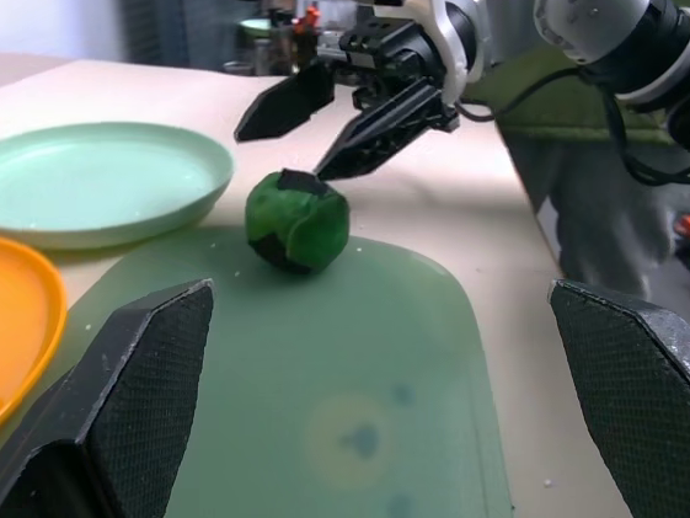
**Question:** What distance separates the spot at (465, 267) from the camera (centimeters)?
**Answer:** approx. 30.5 cm

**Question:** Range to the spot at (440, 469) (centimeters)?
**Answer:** approx. 18.7 cm

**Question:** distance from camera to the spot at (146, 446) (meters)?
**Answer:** approx. 0.068 m

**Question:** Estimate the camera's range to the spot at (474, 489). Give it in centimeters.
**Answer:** approx. 18.1 cm

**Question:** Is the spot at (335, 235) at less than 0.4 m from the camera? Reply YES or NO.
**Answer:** YES

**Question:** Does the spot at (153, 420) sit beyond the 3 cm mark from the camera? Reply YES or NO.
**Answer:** YES

